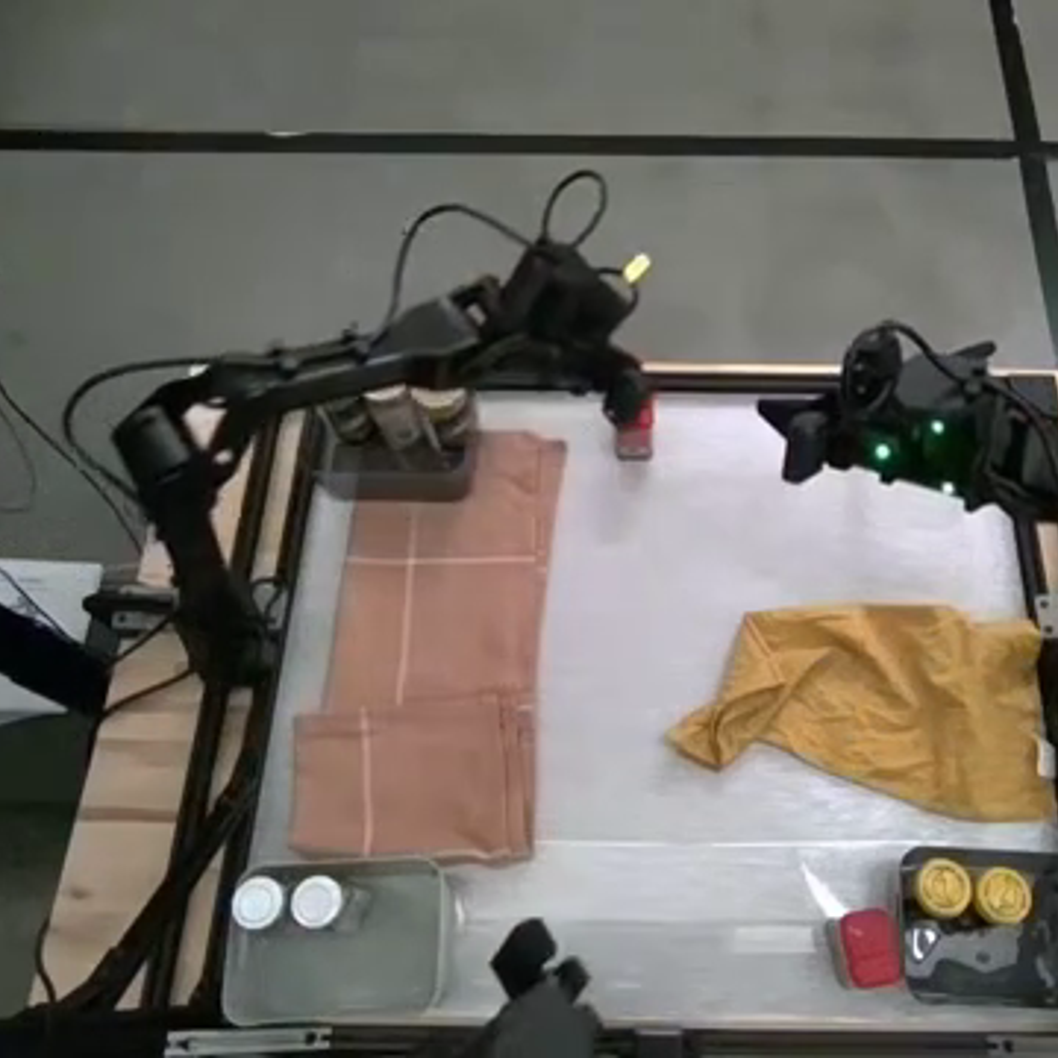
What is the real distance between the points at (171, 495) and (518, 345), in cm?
30.4
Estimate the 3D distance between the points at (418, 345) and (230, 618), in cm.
34.1
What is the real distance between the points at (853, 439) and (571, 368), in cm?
28.1
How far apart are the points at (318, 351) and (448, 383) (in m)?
0.11
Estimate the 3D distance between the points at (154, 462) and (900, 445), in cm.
58.3
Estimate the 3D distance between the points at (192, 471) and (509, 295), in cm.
30.0
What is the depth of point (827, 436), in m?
0.77
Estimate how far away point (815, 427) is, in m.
0.75
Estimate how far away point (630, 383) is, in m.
0.89
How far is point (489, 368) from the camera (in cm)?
82.1
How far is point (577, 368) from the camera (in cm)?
90.9
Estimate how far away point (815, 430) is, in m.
0.75
